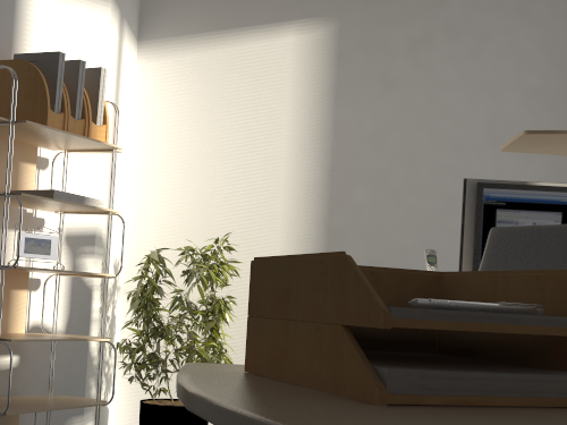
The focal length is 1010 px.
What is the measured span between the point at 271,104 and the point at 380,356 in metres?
4.46

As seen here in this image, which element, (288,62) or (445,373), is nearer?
(445,373)

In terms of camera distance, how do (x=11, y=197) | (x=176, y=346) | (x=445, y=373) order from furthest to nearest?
1. (x=176, y=346)
2. (x=11, y=197)
3. (x=445, y=373)

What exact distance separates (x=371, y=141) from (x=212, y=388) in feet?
15.0

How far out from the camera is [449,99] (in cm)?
536

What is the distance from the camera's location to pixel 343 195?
5.31 metres

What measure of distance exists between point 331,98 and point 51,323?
198 cm

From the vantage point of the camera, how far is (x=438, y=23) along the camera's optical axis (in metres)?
5.39

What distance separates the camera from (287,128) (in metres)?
5.34

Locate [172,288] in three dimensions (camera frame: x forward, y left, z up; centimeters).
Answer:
(527, 58, -40)

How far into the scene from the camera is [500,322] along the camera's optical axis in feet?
2.53

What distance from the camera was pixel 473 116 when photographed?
5346 millimetres

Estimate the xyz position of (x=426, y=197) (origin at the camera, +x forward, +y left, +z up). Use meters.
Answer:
(5.31, -0.76, 0.08)

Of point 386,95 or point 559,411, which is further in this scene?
point 386,95

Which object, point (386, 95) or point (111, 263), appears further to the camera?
point (386, 95)

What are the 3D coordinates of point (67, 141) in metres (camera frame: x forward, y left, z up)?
(3.84, 0.81, 0.27)

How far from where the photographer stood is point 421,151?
5.33 m

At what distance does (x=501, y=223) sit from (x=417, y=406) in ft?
9.92

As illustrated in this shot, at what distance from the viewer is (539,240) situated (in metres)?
2.56

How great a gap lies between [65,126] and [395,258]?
2.15 metres

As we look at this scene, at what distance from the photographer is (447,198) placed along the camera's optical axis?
531 centimetres

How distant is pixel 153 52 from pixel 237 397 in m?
4.79

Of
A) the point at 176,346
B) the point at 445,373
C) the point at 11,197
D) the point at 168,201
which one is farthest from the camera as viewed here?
the point at 168,201
